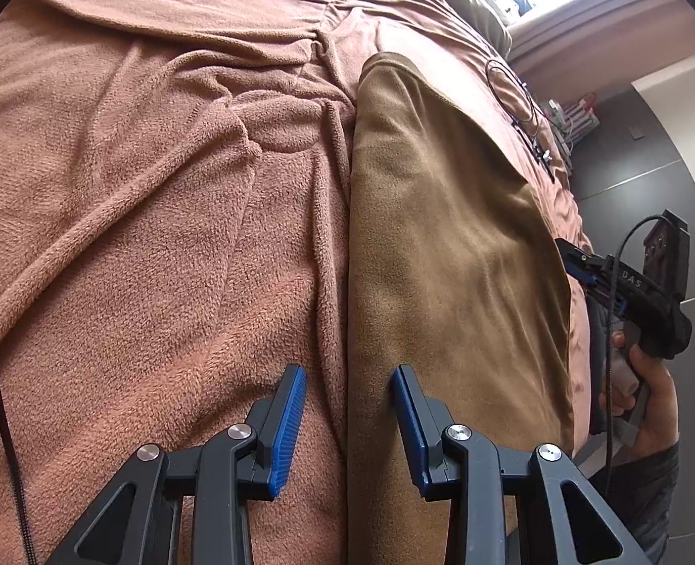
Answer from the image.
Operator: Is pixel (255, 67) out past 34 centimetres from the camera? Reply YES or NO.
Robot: NO
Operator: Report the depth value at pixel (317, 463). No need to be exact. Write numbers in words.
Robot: Eleven centimetres
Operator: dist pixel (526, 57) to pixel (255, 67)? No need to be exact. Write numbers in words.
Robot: One hundred seventy-two centimetres
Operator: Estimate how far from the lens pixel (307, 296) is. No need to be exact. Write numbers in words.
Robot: Thirteen centimetres
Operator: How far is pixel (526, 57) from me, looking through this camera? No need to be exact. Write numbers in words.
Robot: One hundred nine centimetres
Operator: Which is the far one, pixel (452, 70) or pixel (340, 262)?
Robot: Pixel (452, 70)
